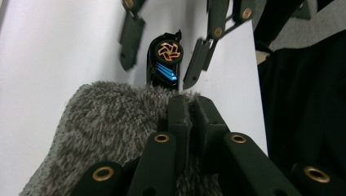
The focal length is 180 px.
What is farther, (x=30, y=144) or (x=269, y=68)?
(x=269, y=68)

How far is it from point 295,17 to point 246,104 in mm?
1303

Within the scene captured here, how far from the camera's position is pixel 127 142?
85mm

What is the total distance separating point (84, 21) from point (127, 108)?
0.571 feet

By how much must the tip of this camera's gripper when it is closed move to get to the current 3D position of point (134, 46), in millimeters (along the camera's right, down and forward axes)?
(-40, -47, 23)

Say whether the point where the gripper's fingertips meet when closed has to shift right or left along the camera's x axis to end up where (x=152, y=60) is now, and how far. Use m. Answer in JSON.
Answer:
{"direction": "left", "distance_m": 0.022}

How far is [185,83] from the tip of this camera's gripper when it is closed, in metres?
0.030

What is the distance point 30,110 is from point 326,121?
0.343 m

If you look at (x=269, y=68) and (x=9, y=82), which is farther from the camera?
(x=269, y=68)

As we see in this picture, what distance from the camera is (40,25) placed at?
0.664 feet

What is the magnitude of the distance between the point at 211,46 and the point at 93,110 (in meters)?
0.094

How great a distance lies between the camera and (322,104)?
0.236 meters

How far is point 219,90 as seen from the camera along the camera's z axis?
0.200m

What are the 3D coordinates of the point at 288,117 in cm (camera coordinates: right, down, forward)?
(16.4, 2.8, 25.0)

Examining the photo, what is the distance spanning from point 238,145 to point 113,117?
0.194ft

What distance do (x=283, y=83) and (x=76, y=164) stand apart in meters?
0.309

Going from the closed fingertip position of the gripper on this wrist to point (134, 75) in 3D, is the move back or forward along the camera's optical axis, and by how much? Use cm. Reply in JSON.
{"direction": "forward", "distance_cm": 8.2}

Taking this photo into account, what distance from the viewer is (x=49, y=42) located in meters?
0.197

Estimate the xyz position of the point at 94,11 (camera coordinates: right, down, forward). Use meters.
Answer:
(-0.097, -0.106, 0.216)

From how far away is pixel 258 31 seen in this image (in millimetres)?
453

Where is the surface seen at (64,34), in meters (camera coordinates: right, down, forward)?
(-0.125, -0.073, 0.202)

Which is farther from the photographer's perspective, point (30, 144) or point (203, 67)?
point (30, 144)

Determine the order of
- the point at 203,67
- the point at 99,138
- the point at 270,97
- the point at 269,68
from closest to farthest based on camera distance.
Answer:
the point at 99,138
the point at 203,67
the point at 270,97
the point at 269,68

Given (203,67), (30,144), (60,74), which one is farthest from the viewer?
(60,74)

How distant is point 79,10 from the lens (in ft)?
0.704

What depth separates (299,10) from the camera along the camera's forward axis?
1163mm

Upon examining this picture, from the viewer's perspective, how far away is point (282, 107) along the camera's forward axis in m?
0.264
